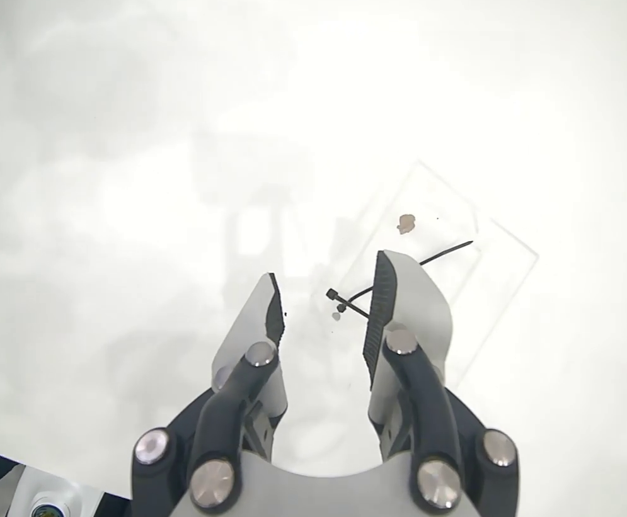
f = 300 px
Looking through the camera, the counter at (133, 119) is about 7.1 inches away.
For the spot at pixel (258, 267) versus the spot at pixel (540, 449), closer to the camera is the spot at pixel (258, 267).
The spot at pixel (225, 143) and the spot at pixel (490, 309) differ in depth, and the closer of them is the spot at pixel (225, 143).
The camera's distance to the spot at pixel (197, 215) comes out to 7.5 inches.
